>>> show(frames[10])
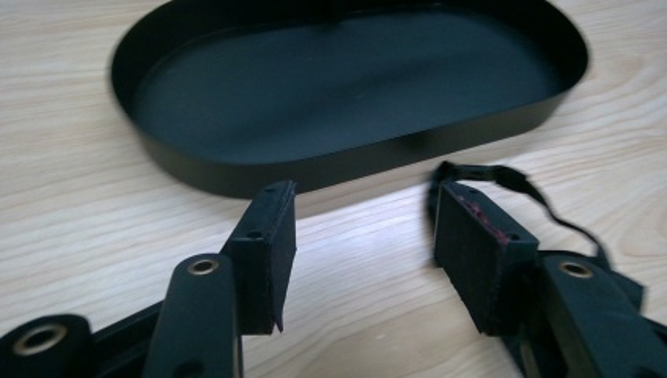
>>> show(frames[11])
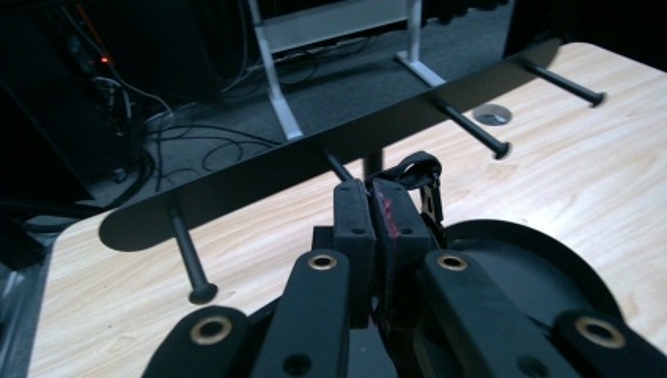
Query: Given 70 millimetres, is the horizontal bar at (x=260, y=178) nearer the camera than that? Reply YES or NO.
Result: NO
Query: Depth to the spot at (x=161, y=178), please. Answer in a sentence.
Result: From where the picture was taken, the spot at (x=161, y=178) is about 1397 millimetres away.
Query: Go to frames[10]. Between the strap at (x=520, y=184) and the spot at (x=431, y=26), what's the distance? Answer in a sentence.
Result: The strap at (x=520, y=184) and the spot at (x=431, y=26) are 158 millimetres apart.
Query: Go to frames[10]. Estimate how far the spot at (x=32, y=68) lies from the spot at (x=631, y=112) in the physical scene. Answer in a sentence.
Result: The distance from the spot at (x=631, y=112) to the spot at (x=32, y=68) is 395 millimetres.
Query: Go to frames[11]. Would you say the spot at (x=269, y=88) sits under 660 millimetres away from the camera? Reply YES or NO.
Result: NO
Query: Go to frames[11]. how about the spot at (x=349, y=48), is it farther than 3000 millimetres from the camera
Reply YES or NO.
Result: NO
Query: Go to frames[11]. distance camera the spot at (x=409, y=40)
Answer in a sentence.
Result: The spot at (x=409, y=40) lies at roughly 1662 millimetres from the camera.
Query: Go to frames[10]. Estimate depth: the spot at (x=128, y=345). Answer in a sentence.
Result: The spot at (x=128, y=345) appears at a camera distance of 64 millimetres.
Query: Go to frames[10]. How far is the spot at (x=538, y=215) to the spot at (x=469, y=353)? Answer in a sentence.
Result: From the spot at (x=538, y=215) to the spot at (x=469, y=353) it is 86 millimetres.
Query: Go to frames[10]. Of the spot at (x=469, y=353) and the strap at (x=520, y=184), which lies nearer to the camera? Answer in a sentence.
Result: When the spot at (x=469, y=353) and the strap at (x=520, y=184) are compared by distance to the camera, the closer is the spot at (x=469, y=353).
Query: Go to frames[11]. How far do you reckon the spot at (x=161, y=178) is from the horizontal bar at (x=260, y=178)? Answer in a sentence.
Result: The horizontal bar at (x=260, y=178) lies at a distance from the spot at (x=161, y=178) of about 1428 millimetres.
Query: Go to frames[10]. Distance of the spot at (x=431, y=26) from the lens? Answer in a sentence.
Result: The photo places the spot at (x=431, y=26) at a depth of 272 millimetres.
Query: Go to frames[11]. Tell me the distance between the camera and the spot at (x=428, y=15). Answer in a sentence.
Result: Measured from the camera, the spot at (x=428, y=15) is 2022 millimetres away.
